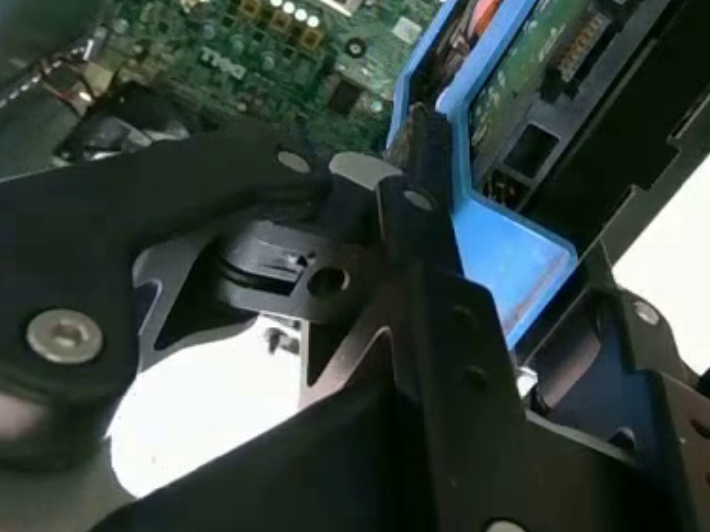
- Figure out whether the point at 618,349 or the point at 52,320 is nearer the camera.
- the point at 52,320
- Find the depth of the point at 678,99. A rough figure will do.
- about 0.12 m
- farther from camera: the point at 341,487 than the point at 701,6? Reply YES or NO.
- NO
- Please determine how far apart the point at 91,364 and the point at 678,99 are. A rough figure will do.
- about 0.10 m
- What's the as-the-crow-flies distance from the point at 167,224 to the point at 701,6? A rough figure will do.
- about 0.09 m
